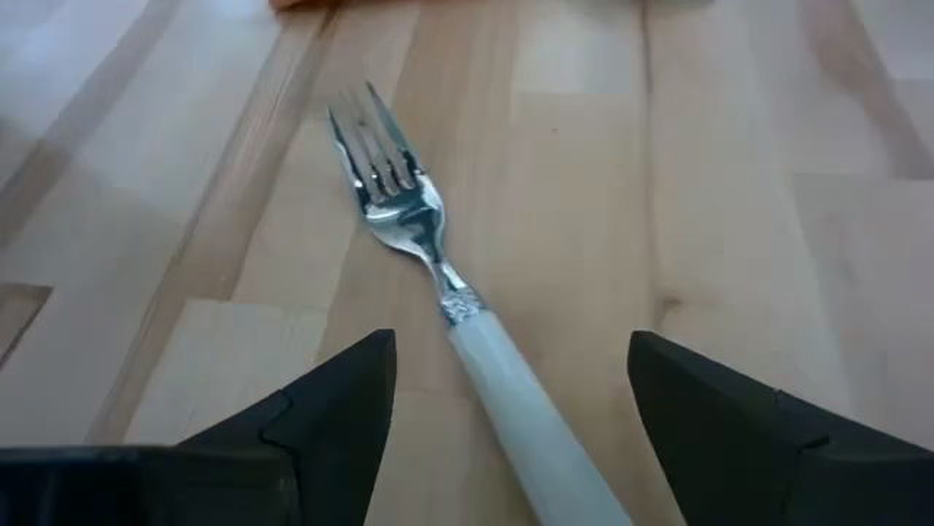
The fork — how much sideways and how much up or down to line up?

Lining the jaws up with the fork requires a translation of 3.2 centimetres to the left and 2.3 centimetres up.

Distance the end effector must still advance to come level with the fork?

Along where the gripper points, the separation between its tips and the fork is 4.8 centimetres.

